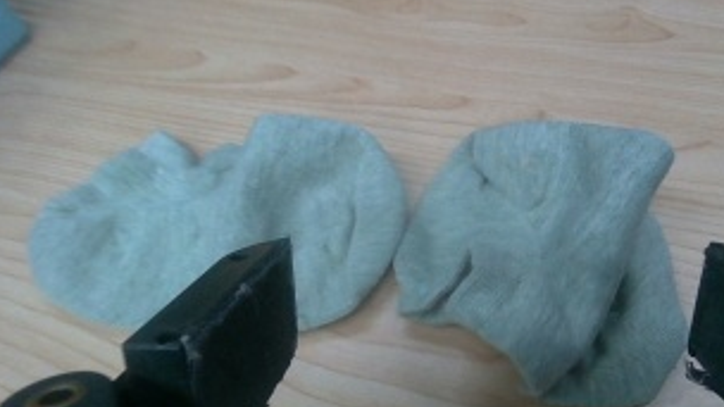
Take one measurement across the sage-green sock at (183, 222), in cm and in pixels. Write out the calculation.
Physical size ~ 13.5 cm
Edges: (36, 222), (403, 222)
Size in pixels = 403 - 36 = 367 px
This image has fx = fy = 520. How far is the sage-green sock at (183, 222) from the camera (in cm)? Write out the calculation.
Depth = focal length * physical size / size in pixels = 520 * 13.5 / 367 = 19.1 cm
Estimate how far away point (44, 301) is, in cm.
18.8
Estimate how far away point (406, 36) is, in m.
0.25
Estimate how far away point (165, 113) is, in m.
0.23
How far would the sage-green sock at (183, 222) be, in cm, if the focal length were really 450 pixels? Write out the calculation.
Depth = focal length * physical size / size in pixels = 450 * 13.5 / 367 = 16.6 cm
